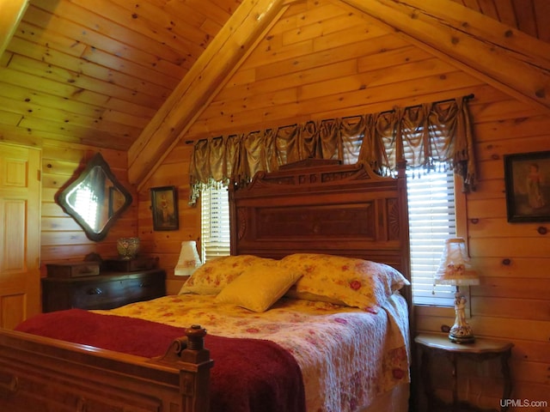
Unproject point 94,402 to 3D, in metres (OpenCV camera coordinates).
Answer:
(-0.65, 0.71, 1.57)

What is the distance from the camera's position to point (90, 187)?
14.4 feet

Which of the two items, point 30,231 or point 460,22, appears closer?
point 460,22

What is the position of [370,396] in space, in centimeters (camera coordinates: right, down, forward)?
(51, 101, 233)

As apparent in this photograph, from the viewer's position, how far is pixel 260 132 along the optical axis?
3.96 meters

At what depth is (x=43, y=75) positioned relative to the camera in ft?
11.5

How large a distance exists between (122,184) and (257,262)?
210cm

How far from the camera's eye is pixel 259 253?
3766 mm

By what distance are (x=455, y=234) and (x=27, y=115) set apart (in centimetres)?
359

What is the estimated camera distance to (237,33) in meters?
3.99

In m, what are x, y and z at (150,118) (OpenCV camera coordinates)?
(-1.29, -0.91, 4.54)

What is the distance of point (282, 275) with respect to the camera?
2.94 m

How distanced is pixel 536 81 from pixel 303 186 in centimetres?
174

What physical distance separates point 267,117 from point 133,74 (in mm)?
1269

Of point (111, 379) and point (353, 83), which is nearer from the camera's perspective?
point (111, 379)

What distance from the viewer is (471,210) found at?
3.07 metres

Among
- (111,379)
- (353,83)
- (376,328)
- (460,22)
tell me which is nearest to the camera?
(111,379)

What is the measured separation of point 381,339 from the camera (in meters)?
2.55

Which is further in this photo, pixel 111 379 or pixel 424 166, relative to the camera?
pixel 424 166

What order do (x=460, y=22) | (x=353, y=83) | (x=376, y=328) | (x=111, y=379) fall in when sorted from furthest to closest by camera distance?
(x=353, y=83) > (x=460, y=22) > (x=376, y=328) > (x=111, y=379)

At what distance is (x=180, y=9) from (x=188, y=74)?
2.33 ft

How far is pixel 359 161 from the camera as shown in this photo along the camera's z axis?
11.0 feet

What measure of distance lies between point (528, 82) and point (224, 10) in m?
2.54
